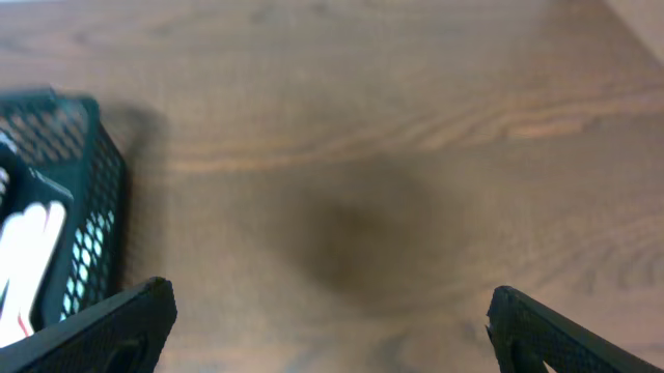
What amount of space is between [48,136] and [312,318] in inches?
11.68

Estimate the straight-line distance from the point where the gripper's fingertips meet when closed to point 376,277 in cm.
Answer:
22.2

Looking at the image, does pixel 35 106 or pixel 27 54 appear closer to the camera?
pixel 35 106

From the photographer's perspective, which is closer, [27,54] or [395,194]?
[395,194]

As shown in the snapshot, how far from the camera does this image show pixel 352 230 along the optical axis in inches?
12.95

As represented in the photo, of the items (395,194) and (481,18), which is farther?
(481,18)

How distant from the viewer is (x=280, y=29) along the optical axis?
47.1 cm

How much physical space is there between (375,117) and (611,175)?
0.270m

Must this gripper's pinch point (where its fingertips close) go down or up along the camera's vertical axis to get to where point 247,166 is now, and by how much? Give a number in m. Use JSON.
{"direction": "up", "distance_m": 0.055}

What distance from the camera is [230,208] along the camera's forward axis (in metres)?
0.337

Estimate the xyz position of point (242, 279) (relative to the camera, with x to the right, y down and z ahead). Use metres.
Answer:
(-0.078, 0.085, 0.303)

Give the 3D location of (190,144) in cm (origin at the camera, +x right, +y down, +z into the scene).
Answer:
(-15.4, -4.5, 37.3)

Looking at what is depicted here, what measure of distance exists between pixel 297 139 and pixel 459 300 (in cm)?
23.2

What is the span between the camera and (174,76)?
423 millimetres

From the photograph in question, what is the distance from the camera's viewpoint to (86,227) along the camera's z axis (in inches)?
10.29

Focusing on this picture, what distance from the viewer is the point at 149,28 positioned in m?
0.465

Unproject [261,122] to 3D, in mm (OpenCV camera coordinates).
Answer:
(-78, -72, 391)

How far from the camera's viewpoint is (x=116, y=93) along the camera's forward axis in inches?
15.97

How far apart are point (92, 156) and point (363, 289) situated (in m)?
0.259

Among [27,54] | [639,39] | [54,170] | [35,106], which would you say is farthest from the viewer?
[639,39]

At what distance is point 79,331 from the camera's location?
65 mm

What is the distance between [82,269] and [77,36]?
0.366m

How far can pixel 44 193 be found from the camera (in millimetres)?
331

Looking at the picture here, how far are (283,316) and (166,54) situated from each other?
368mm

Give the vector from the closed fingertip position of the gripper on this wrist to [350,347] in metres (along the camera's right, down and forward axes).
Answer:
(0.018, 0.100, 0.183)

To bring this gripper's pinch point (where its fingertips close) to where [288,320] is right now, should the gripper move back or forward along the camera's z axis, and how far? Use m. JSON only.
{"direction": "forward", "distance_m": 0.192}

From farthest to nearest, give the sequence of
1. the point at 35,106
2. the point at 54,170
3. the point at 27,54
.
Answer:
the point at 27,54, the point at 54,170, the point at 35,106
